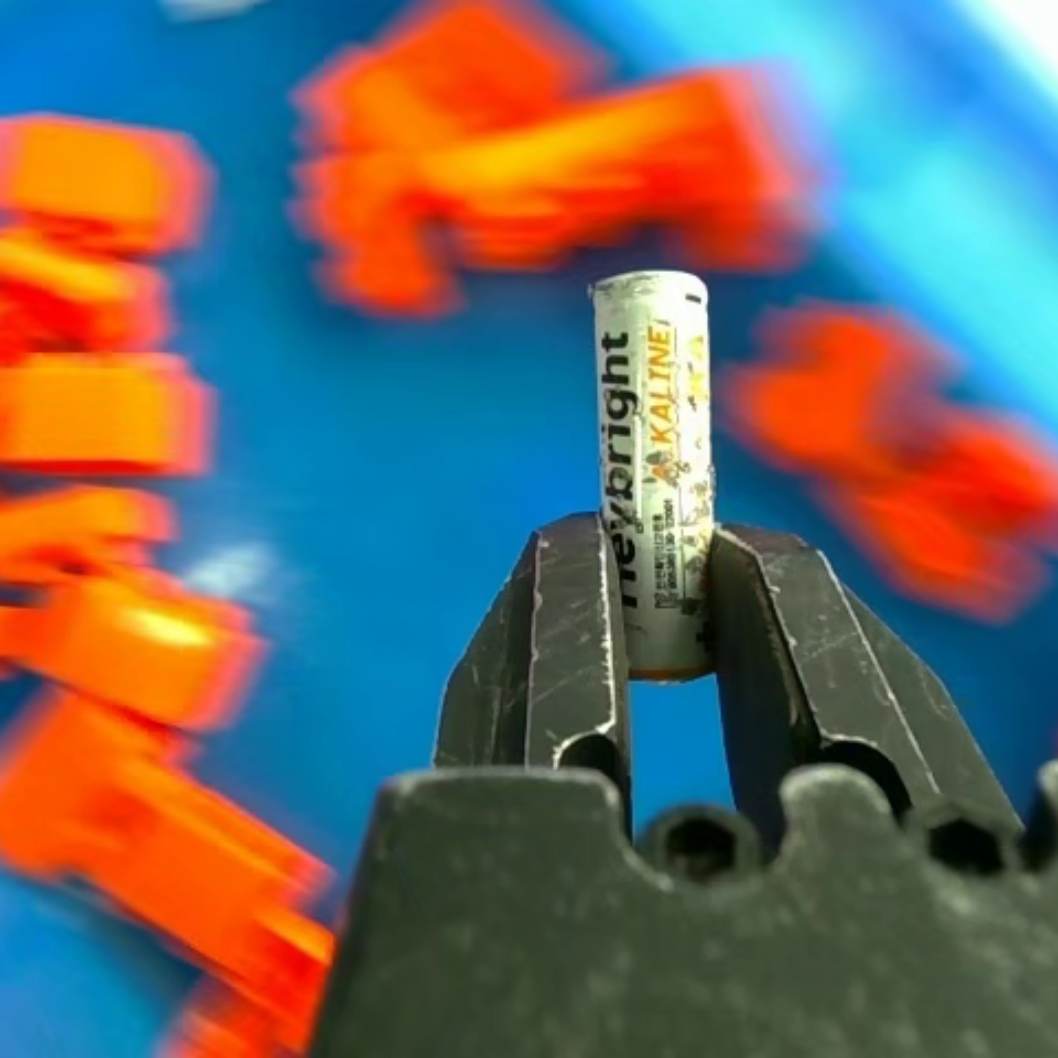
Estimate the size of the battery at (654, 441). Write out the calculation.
Real span: about 4.6 cm
Edge pixels: (647, 271), (664, 679)
Span in pixels = sqrt((664 - 647)^2 + (679 - 271)^2) = 408 px
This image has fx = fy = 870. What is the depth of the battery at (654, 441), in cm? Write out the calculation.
Depth = focal length * real span / span in pixels = 870 * 4.6 / 408 = 9.8 cm
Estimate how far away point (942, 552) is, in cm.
17.4
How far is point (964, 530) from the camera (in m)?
0.173
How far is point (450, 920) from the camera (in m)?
0.044
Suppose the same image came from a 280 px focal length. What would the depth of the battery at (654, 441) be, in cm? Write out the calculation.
Depth = focal length * real span / span in pixels = 280 * 4.6 / 408 = 3.2 cm
